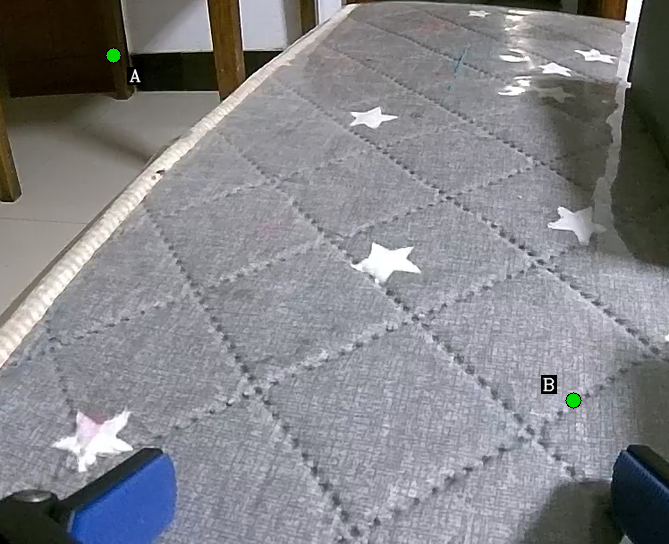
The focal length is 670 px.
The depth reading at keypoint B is 0.2 meters.
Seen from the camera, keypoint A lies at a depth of 2.3 meters.
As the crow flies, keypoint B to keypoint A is 2.4 meters.
